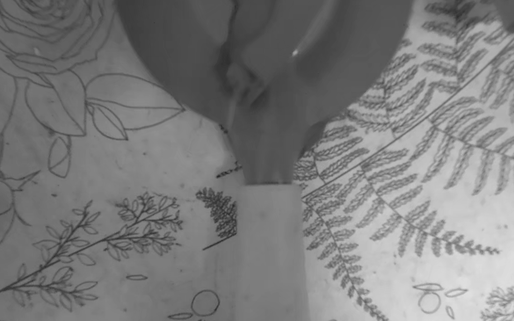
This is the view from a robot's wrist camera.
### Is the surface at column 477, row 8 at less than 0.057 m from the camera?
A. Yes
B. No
B. No

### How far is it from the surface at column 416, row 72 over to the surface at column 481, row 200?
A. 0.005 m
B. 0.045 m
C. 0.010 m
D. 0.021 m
B. 0.045 m

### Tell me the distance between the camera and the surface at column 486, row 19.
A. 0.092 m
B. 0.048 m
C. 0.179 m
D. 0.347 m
A. 0.092 m

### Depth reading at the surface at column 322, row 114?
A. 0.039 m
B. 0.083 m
B. 0.083 m

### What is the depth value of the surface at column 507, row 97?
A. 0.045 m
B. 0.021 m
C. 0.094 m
C. 0.094 m

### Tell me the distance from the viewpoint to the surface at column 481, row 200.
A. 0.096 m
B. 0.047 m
A. 0.096 m

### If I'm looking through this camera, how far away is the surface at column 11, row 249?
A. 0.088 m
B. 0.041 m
A. 0.088 m

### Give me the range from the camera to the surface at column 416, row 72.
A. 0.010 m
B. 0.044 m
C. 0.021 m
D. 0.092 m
D. 0.092 m

